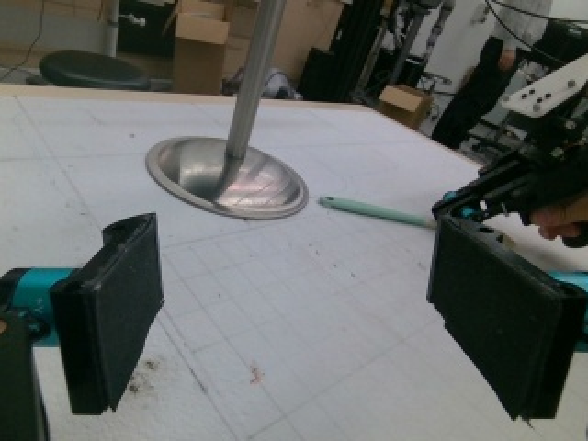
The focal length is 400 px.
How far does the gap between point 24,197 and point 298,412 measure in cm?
21.2

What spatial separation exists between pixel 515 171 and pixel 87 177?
0.372 m

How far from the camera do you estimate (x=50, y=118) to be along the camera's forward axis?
345 mm

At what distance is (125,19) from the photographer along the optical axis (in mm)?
1941

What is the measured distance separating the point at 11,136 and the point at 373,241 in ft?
1.005

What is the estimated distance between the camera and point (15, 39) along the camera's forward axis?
164.2 cm

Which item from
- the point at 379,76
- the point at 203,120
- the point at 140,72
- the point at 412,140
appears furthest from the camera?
the point at 379,76

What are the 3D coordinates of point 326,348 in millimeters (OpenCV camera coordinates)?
(17, 70, 220)

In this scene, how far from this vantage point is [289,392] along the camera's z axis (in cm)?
18.8

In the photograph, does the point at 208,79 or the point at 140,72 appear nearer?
the point at 140,72

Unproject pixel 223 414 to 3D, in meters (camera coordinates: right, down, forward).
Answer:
(-0.030, 0.083, 0.168)

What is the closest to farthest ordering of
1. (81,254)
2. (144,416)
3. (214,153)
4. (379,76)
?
(144,416) → (81,254) → (214,153) → (379,76)

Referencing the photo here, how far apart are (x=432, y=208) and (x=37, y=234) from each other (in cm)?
34.5

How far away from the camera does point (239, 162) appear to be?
1.168 ft

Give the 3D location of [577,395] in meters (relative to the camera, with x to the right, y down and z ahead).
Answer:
(0.171, 0.106, 0.257)

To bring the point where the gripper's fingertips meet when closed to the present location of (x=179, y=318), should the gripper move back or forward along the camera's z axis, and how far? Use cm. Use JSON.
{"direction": "forward", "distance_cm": 8.9}

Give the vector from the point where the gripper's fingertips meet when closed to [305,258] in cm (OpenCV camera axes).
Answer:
(0.9, 1.9, 17.4)

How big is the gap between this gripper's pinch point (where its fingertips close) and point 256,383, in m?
0.102

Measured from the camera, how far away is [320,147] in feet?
1.637

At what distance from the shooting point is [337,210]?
1.207ft

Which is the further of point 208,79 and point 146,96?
point 208,79

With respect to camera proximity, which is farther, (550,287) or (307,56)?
(307,56)

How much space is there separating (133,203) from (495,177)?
327 mm

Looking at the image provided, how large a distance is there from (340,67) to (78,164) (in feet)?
4.500

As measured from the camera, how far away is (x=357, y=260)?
0.307m

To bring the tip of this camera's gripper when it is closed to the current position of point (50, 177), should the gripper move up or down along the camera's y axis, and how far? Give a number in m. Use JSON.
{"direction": "up", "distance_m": 0.038}

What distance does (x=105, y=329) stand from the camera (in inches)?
2.60
